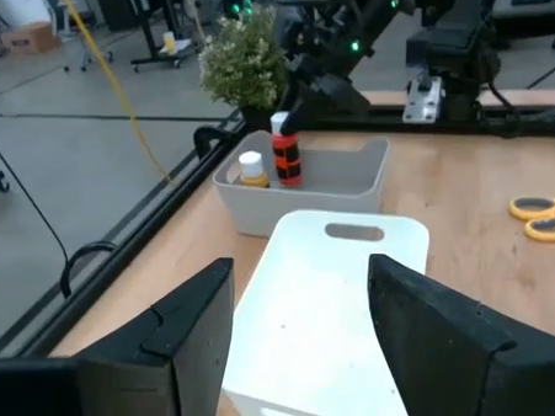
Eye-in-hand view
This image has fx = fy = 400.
**Question:** To aim at the white tray at pixel (305, 368), where should the TCP go, across and up or down?
**Answer:** It needs 2.7 cm right and 19.9 cm down.

**Question:** How far are the gripper fingertips from the grey bin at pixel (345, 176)?
**Answer:** 44.8 cm, roughly.

**Question:** From the tips of the fingers, how far forward along the approach axis is the white tray at pixel (305, 368)?
**Answer:** 17.7 cm.

